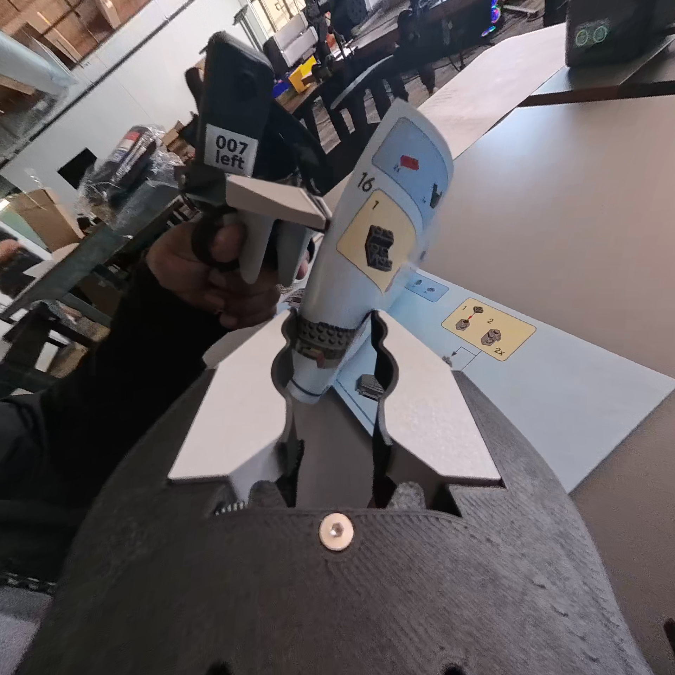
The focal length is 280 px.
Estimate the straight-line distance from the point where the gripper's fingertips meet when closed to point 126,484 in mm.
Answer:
112

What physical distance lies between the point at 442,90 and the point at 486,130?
220 mm

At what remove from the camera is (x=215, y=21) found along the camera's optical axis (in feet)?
15.461

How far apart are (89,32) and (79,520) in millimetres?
7412

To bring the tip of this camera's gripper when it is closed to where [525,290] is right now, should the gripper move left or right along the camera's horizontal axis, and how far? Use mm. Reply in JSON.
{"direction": "right", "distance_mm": 129}

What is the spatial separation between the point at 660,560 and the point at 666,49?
41.4 cm

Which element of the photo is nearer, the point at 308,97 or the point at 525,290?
the point at 525,290

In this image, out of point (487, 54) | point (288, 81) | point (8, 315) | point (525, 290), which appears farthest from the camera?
point (288, 81)

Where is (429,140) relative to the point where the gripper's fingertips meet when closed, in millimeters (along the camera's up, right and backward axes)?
(63, 38, 41)

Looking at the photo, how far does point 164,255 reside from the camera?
21.6 cm

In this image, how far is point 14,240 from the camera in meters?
2.554

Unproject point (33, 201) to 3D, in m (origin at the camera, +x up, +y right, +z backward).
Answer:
(0.855, -1.911, -1.781)

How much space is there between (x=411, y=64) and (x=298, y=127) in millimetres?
445

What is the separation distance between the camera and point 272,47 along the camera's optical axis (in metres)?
1.214

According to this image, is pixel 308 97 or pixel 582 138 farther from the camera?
pixel 308 97

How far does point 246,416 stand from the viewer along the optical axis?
76 mm

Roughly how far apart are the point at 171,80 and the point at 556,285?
23.365 feet

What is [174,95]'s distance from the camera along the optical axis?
4993 millimetres

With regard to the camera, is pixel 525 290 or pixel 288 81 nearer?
pixel 525 290

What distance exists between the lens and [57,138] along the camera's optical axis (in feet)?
15.433

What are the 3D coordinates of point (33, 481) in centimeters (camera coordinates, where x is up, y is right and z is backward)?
(-11.9, -25.2, -23.5)

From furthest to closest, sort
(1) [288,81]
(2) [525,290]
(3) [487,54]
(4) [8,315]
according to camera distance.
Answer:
(1) [288,81] > (4) [8,315] > (3) [487,54] > (2) [525,290]

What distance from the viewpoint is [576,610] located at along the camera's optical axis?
0.149 feet

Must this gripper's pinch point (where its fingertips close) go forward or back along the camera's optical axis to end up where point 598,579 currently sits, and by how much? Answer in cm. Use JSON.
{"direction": "back", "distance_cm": 10.4}

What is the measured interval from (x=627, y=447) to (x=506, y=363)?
0.062m

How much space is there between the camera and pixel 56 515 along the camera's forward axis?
0.221 meters

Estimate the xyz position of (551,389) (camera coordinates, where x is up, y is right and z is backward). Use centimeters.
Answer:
(-2.8, 11.4, -15.2)
